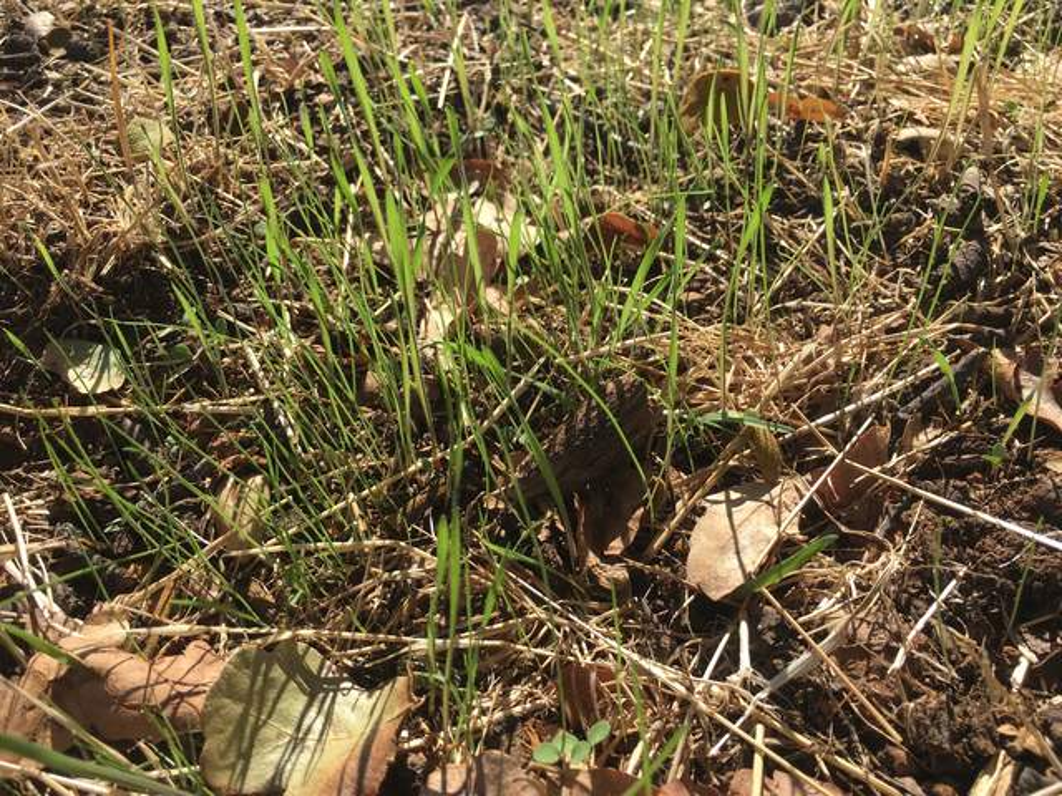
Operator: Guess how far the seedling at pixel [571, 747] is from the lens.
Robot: 50.0 cm
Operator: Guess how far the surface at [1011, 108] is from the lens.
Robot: 66.3 cm
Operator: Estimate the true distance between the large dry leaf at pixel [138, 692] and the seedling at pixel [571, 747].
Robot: 14.3 cm
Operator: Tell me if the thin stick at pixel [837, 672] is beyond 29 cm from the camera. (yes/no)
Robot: Yes
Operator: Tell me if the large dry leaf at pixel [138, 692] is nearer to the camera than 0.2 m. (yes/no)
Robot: No
